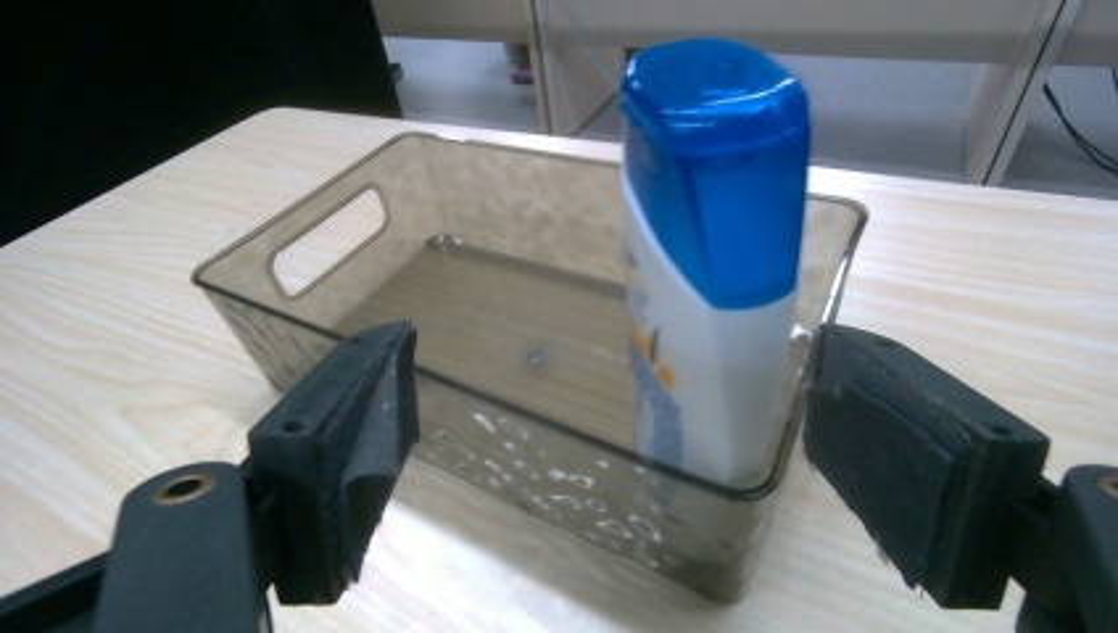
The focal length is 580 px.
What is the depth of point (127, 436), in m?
0.296
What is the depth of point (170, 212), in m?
0.476
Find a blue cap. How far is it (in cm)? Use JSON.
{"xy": [713, 98], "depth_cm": 10.7}
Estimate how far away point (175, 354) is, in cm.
34.0
